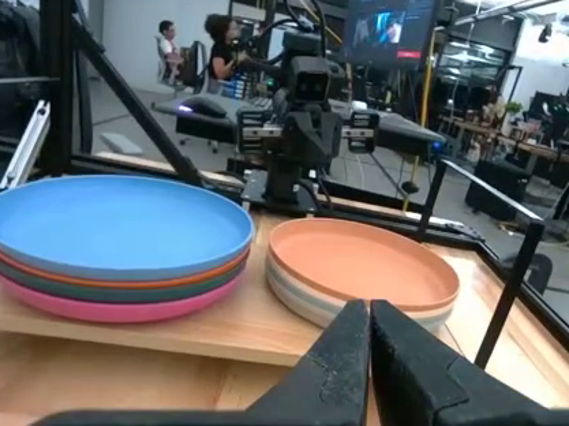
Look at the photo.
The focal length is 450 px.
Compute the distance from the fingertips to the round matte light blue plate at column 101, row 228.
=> 13.1 inches
